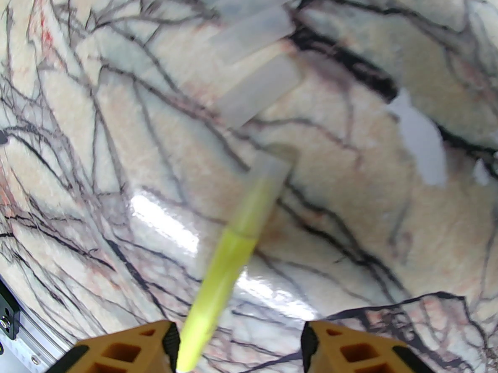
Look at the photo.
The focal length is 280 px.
Prompt: Please estimate how far the yellow pen at <222, 267> lies ahead of the gripper tips along its pointing axis.
[A] 12.1 cm
[B] 24.8 cm
[C] 5.9 cm
[D] 2.9 cm
Response: D

Prompt: How much do the fingers need to go left or right to get in line with the yellow pen at <222, 267>?
Response: left 1.1 cm

